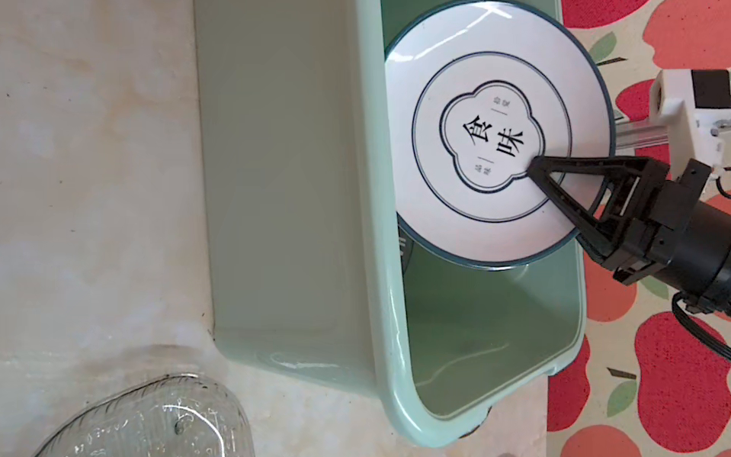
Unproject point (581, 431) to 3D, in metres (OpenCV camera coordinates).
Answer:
(0.353, 0.308, 0.797)

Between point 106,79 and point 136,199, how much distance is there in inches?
2.85

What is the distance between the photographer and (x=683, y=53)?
632mm

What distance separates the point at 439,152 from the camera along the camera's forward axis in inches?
14.04

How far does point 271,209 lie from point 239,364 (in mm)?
140

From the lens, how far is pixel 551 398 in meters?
0.84

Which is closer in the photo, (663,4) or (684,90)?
(684,90)

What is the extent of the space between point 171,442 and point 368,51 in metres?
0.27

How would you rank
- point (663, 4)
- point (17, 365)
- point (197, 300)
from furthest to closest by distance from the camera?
point (663, 4) > point (197, 300) > point (17, 365)

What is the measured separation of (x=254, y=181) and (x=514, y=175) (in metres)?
0.18

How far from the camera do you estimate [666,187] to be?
29.1cm

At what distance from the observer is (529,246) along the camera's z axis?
351 millimetres

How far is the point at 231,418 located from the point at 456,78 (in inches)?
11.06

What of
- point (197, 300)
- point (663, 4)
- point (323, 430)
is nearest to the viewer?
point (197, 300)

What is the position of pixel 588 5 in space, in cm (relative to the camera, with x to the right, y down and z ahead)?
(26.4, -24.5, 57.5)

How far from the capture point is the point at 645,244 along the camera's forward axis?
0.29m

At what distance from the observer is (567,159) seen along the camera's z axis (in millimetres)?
343

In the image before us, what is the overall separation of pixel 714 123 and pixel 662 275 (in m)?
0.10

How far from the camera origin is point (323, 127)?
266mm

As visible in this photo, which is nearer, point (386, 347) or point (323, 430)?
point (386, 347)

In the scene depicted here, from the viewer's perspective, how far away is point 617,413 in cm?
76.4

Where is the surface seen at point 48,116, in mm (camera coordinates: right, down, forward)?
(-181, -61, 318)

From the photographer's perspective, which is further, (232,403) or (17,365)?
(232,403)
